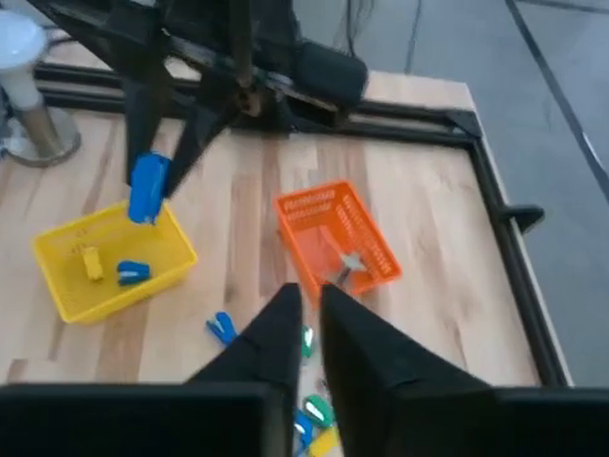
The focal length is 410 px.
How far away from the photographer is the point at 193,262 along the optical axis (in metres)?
0.458

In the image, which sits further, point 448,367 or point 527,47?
point 527,47

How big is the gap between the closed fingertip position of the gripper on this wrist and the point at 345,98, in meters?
0.133

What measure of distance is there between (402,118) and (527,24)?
2748mm

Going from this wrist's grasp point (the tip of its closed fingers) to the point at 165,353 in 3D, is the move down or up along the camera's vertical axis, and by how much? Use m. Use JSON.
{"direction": "down", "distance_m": 0.123}

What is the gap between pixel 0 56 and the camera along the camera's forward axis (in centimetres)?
41.5

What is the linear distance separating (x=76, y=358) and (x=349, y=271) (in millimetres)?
334

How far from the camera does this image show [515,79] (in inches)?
97.64

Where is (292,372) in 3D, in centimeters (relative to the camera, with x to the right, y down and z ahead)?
(-0.2, 2.4, 6.8)

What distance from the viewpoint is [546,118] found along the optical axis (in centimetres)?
233.4

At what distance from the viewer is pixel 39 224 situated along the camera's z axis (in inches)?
19.68

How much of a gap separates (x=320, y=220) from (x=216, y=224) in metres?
0.147

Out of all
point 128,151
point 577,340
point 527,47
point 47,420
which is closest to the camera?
point 47,420

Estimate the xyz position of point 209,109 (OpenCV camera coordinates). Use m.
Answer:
(-0.050, -0.063, 0.215)

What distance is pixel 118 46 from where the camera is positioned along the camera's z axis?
0.201 m

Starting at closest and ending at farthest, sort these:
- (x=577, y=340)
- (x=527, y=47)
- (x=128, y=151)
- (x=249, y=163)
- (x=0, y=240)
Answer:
(x=128, y=151)
(x=0, y=240)
(x=249, y=163)
(x=577, y=340)
(x=527, y=47)

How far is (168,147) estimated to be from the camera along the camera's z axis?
60.6cm

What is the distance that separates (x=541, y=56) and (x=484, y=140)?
243.8 centimetres

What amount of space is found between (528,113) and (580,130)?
0.948 feet

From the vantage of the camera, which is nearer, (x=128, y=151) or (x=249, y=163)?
(x=128, y=151)

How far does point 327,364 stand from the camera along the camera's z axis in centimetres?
9.3

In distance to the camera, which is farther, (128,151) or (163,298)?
(163,298)

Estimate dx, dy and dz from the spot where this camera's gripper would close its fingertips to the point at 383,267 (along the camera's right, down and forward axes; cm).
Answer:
(9.7, 3.0, 42.1)

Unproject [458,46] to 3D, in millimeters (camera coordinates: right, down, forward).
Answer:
(923, -1098, 2556)

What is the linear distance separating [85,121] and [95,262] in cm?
25.5

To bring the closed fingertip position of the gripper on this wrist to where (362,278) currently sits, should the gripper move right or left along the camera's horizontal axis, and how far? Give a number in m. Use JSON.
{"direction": "right", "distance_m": 0.072}

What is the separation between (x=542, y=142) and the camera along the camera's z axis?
2214 mm
